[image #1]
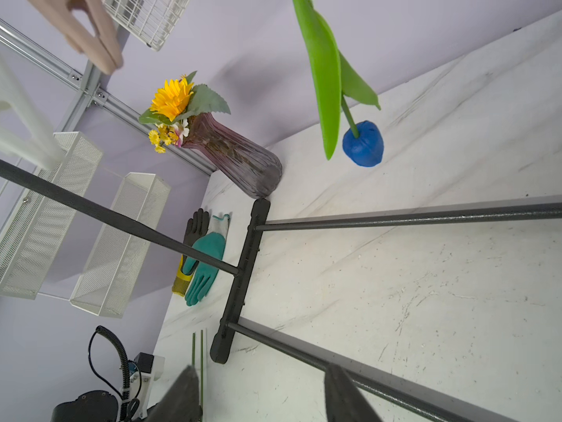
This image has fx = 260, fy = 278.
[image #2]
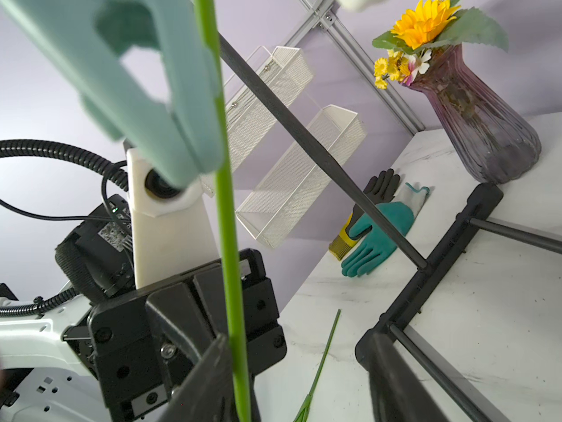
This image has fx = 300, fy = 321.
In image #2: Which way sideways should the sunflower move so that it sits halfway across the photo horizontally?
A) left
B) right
A
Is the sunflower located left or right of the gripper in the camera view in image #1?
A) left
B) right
A
